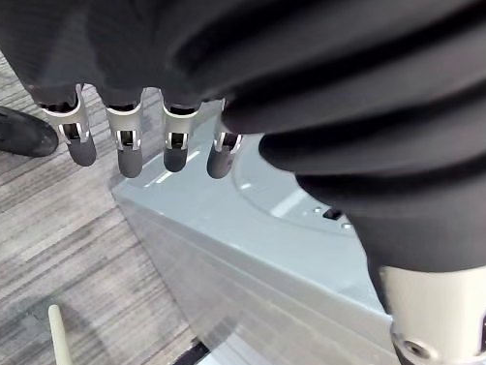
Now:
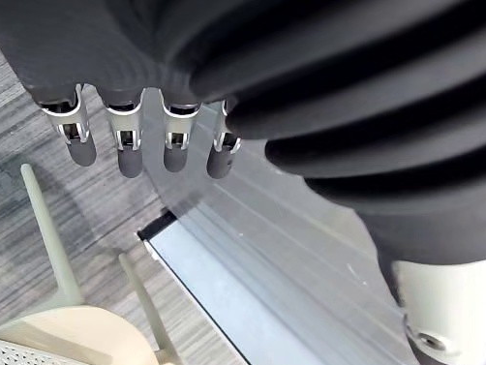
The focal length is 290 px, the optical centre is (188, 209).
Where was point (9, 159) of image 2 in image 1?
[38, 301]
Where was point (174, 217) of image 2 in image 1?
[207, 349]
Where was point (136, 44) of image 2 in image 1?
on the gripper
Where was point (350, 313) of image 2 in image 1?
out of view
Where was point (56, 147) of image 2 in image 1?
[86, 286]
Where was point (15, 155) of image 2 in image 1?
[44, 297]
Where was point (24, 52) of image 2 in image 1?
on the gripper
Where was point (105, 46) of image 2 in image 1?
on the gripper
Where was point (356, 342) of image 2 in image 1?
out of view
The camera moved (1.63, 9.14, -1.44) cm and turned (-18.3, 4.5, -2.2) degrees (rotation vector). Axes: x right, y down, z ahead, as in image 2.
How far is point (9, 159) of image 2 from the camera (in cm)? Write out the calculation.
Match in image 1: (38, 301)
Lens distortion: small
Corrected for the turn = (38, 301) rotated by (18.3, -4.5, 2.2) degrees = (14, 201)
Disparity in y = 201 - 159 = 42 px
Pixels from centre = 201 - 209 = -8 px
Depth = (focal length * move down - pixels from centre * move ahead) / disparity = (290 * 9.14 - (-8) * (-1.44)) / 42 = (2650.6 - 11.52) / 42 = 2639.08 / 42 = 62.8 cm
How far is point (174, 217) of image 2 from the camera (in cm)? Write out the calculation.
Match in image 1: (207, 349)
Lens distortion: small
Corrected for the turn = (207, 349) rotated by (18.3, -4.5, 2.2) degrees = (180, 247)
Disparity in y = 247 - 217 = 30 px
Pixels from centre = 247 - 209 = 38 px
Depth = (focal length * move down - pixels from centre * move ahead) / disparity = (290 * 9.14 - 38 * (-1.44)) / 30 = (2650.6 - (-54.72)) / 30 = 2705.32 / 30 = 90.2 cm
